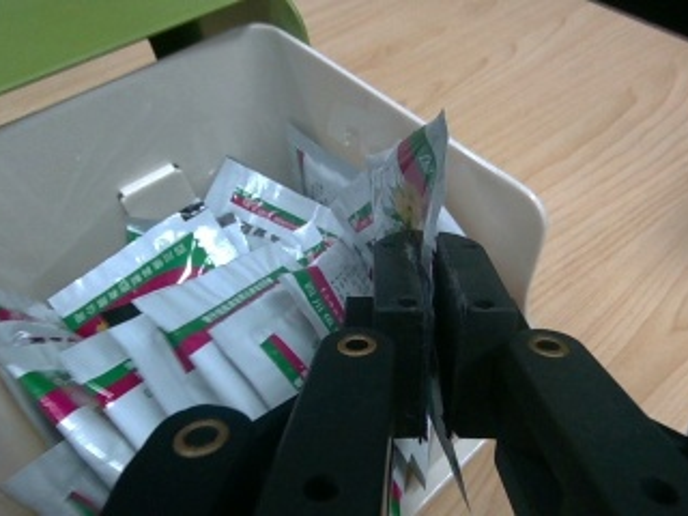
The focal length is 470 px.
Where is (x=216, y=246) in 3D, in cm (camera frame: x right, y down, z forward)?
(-4.9, -0.5, 18.5)

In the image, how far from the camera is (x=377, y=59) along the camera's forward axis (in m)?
0.369

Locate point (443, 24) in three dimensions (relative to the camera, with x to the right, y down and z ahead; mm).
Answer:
(86, -199, 391)

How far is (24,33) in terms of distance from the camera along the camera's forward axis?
0.165 metres

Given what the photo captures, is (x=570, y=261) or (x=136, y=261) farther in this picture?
(x=570, y=261)

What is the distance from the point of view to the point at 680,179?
0.263 m

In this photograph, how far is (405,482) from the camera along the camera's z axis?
0.356ft

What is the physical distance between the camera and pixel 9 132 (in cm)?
15.0

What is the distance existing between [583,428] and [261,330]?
3.43 inches

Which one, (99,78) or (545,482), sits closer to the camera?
(545,482)

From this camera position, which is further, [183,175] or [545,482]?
[183,175]

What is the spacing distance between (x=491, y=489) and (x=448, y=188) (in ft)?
0.394

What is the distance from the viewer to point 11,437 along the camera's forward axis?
0.117 m

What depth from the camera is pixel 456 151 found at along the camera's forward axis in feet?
0.422

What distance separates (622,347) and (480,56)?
0.252m

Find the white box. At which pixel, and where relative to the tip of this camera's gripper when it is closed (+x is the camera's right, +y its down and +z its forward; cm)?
(510, 220), offset (2.8, -1.8, 1.6)

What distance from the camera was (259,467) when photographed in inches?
2.48
